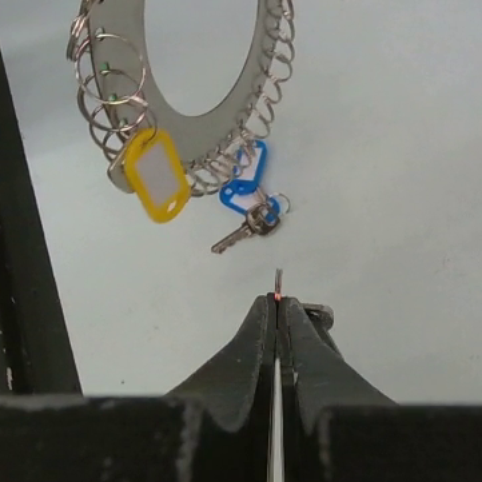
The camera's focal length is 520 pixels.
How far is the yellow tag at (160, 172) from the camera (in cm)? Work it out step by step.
Physical span ≈ 2.3 cm
Opposite edges: (129, 185), (182, 164)
Apparent span = √((182 - 129)² + (185 - 164)²) = 57 px
Depth = focal length × physical span / apparent span = 520 × 2.3 / 57 = 21.0 cm
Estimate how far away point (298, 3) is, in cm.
46.9
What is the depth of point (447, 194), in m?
0.378
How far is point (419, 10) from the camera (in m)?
0.456
